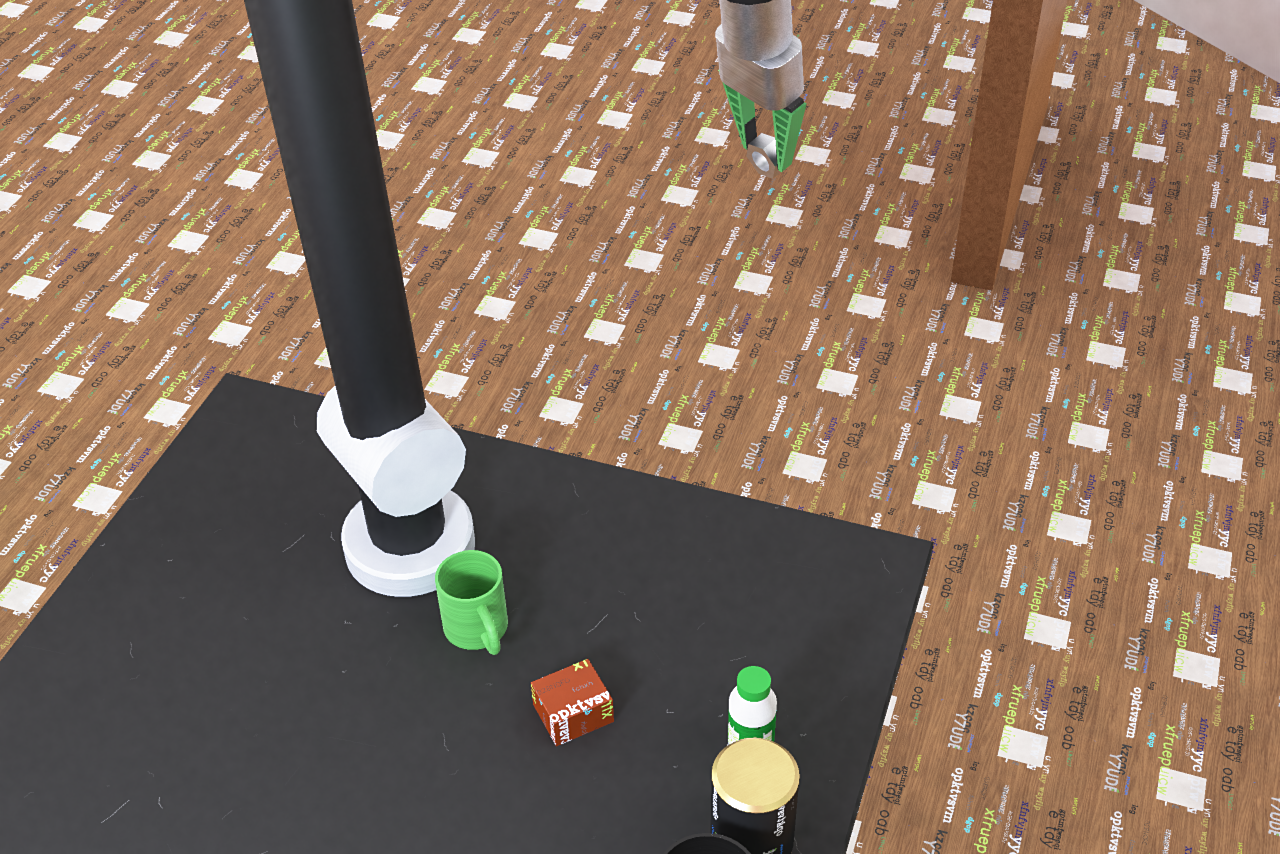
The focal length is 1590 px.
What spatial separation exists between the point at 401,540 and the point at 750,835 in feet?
1.584

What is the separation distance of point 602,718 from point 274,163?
99.55 inches

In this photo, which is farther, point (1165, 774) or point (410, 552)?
point (1165, 774)

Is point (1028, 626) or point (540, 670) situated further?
point (1028, 626)

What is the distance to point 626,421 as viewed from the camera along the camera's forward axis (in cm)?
307.5

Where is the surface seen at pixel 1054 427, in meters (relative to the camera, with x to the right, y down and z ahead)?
(0.794, 0.001, 3.039)

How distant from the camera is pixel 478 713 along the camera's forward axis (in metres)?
1.520

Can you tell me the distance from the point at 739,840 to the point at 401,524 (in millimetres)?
474

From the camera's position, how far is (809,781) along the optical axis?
1459 mm

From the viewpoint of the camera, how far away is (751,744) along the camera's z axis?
1.359 m

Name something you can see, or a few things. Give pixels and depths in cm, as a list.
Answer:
- can [755,795]: 132.3 cm
- box [572,702]: 148.2 cm

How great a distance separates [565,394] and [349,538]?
4.970 ft

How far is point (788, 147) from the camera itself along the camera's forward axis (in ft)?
5.256

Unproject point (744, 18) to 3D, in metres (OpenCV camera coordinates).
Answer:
(0.096, -0.376, 1.461)

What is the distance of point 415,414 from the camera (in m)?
1.504

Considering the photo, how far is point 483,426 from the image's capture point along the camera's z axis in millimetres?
3074

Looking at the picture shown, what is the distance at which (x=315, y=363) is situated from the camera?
3.214 m
